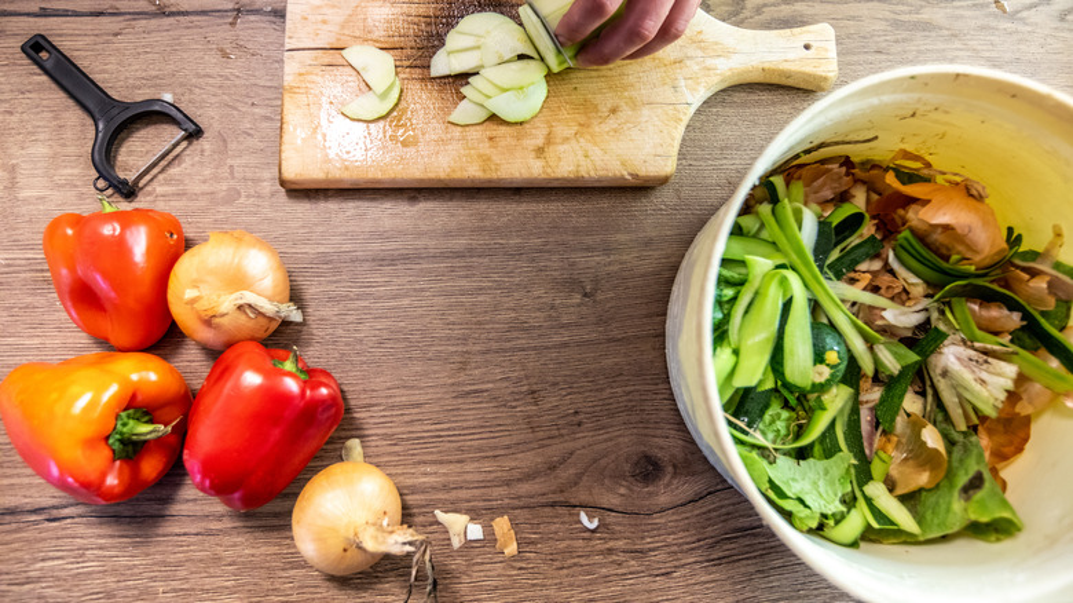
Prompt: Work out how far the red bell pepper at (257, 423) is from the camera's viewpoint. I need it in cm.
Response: approximately 45.1 cm

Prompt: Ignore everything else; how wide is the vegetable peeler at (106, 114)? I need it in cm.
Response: approximately 5.6 cm

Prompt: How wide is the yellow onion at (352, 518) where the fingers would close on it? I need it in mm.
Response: approximately 71 mm

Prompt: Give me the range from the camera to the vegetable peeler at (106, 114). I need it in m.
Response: approximately 0.506 m

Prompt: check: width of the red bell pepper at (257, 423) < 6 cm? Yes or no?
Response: no

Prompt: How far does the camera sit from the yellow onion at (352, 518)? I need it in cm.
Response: approximately 45.0 cm

